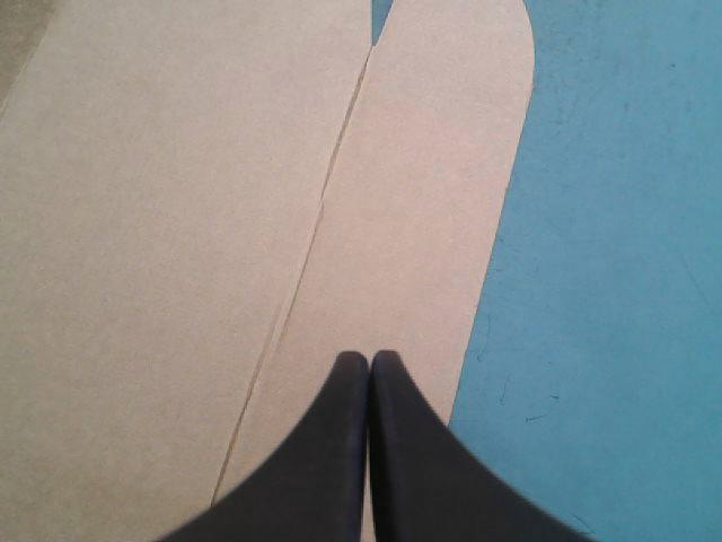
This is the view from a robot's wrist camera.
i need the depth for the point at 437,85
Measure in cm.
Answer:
~31.9 centimetres
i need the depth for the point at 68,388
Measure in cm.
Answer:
~24.9 centimetres
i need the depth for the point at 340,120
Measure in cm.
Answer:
~30.0 centimetres
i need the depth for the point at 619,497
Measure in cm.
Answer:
~28.0 centimetres
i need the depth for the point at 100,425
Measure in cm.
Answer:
~24.6 centimetres
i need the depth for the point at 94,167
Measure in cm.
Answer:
~27.2 centimetres
